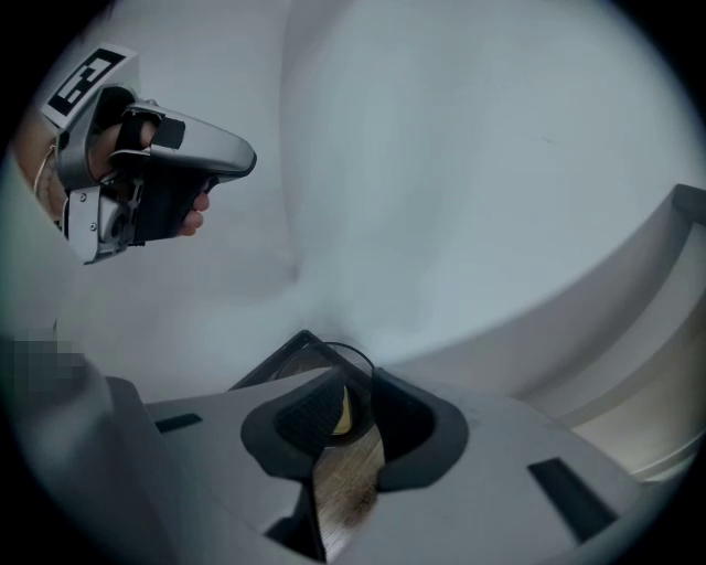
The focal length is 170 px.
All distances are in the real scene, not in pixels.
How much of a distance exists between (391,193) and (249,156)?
157 mm

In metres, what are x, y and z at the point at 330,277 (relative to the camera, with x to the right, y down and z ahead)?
(-0.051, -0.011, 0.344)

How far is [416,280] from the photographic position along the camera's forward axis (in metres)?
0.233

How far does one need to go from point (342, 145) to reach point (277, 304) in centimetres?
38.3

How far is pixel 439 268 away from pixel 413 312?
94 millimetres

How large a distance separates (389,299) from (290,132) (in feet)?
1.145

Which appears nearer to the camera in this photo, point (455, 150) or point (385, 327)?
point (455, 150)

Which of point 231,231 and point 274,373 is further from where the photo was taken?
point 274,373

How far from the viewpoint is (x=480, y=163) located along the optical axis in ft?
0.386

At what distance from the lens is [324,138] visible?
0.201 m

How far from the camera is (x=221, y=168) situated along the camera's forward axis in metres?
0.088

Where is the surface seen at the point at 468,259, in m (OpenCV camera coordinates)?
(0.132, -0.027, 0.172)

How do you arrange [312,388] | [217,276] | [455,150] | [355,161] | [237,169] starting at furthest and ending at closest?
1. [217,276]
2. [355,161]
3. [455,150]
4. [237,169]
5. [312,388]

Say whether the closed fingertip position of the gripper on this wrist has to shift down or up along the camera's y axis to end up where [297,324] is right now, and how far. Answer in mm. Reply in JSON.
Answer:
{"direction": "down", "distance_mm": 80}

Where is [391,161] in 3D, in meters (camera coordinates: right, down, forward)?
(0.043, -0.143, 0.170)

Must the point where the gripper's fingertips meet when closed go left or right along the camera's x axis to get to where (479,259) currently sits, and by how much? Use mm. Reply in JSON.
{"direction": "right", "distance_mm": 149}

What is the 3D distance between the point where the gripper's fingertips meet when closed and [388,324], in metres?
0.218

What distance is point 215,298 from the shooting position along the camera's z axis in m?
0.286

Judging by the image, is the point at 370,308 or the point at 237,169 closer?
the point at 237,169

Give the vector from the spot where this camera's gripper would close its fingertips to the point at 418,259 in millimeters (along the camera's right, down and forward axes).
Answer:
(92, -83, 107)

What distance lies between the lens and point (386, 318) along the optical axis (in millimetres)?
306

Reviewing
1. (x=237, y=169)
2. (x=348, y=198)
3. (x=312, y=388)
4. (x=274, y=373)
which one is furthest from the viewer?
(x=274, y=373)

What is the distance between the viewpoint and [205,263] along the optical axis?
251mm

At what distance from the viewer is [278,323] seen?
440mm

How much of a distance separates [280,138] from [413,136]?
0.855ft

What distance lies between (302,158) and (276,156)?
75 millimetres

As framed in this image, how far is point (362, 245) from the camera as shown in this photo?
25.9 centimetres
